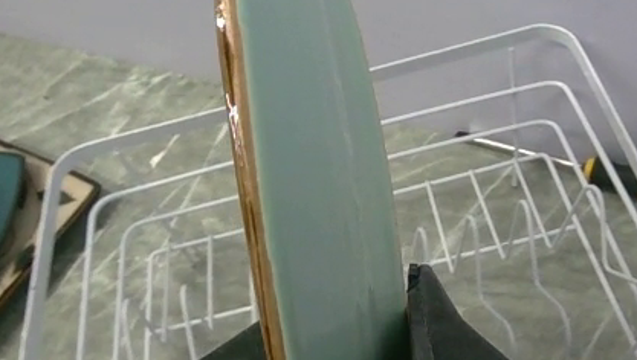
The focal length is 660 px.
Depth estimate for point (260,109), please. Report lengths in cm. 8.1
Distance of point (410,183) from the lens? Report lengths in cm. 46.4
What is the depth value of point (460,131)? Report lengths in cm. 48.2
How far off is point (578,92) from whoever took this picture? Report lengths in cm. 39.3
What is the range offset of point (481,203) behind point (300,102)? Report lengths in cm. 34.9
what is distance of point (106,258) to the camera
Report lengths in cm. 50.0
